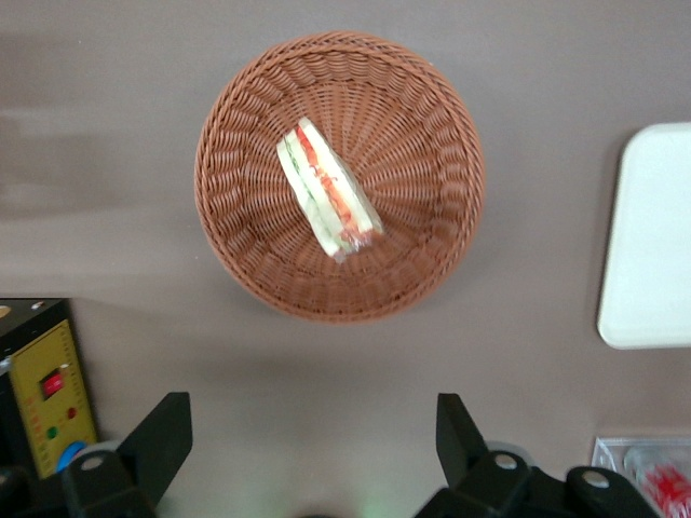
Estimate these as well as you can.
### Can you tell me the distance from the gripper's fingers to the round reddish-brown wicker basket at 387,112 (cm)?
35.0 centimeters away.

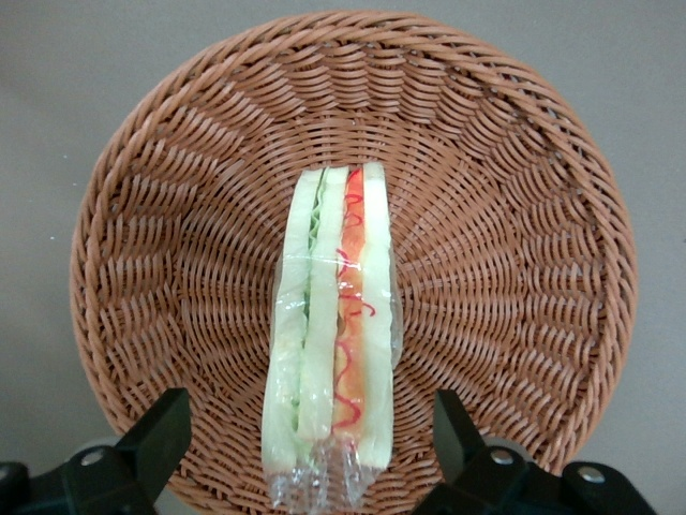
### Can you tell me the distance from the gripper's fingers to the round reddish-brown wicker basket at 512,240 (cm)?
15.6 centimeters away.

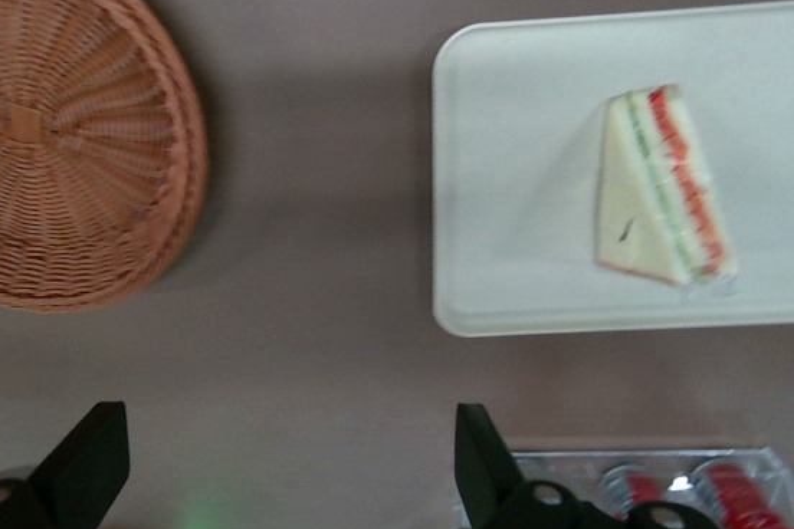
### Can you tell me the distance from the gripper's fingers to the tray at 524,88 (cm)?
33.6 centimeters away.

